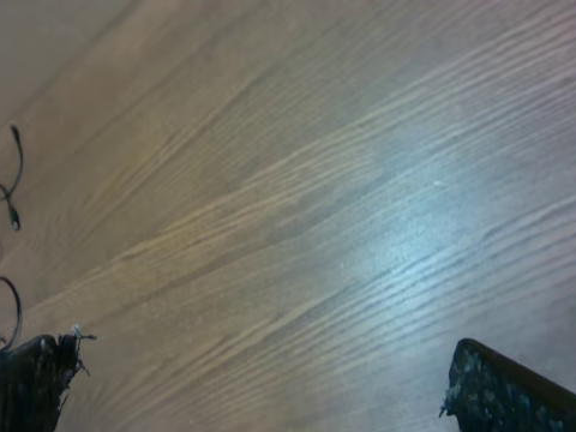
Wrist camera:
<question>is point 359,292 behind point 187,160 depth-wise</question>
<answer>no</answer>
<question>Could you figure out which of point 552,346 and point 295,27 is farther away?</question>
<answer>point 295,27</answer>
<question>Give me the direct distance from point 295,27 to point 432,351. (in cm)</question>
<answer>~39.3cm</answer>
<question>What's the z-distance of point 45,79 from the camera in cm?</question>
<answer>~67.6cm</answer>
